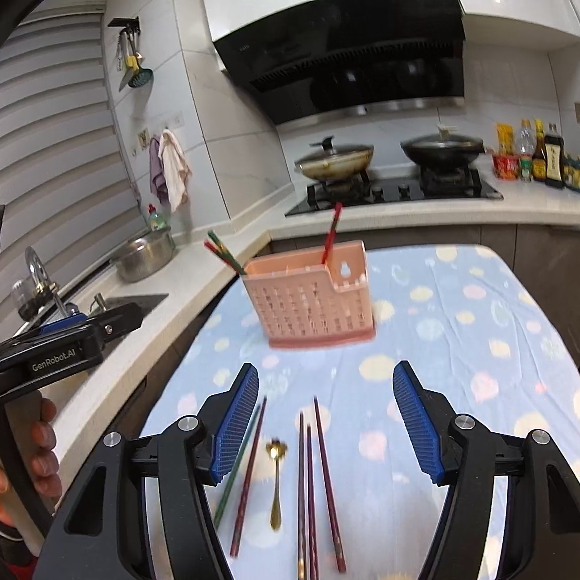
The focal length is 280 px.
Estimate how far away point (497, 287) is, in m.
0.471
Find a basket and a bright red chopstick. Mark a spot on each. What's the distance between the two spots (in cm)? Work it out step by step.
Basket: at (307, 304), depth ~ 41.2 cm
Bright red chopstick: at (337, 208), depth ~ 39.7 cm
Gap in the image plane ~ 15.0 cm
Depth gap = 41.2 - 39.7 = 1.5 cm
Total distance = sqrt(gap in the image plane**2 + depth gap**2) = sqrt(15.0**2 + 1.5**2) = 15.1 cm
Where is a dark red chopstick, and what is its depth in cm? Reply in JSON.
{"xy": [322, 449], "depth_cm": 29.9}
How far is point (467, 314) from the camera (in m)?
0.436
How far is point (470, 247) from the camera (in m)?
0.599
